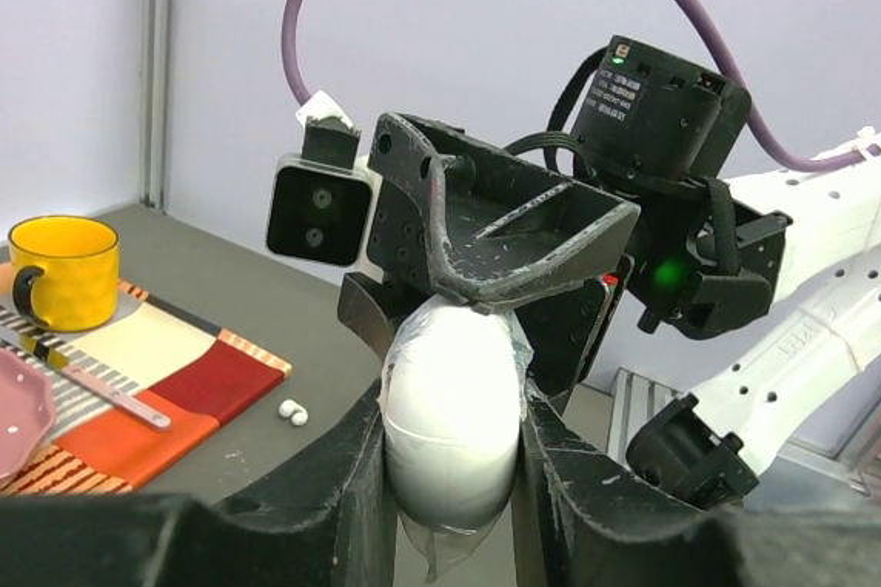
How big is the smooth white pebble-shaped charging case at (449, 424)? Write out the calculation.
Actual size ≈ 4.3 cm
Edge pixels: (444, 529), (455, 306)
Size in the image = √((455 − 444)² + (529 − 306)²) = 223 px
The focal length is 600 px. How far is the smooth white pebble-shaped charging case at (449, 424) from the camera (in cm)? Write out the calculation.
Depth = focal length × actual size ÷ size in the image = 600 × 4.3 ÷ 223 = 11.6 cm
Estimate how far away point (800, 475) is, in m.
0.70
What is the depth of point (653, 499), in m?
0.08
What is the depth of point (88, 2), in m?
0.69
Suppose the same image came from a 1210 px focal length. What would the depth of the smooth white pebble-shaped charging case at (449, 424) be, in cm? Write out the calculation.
Depth = focal length × actual size ÷ size in the image = 1210 × 4.3 ÷ 223 = 23.3 cm
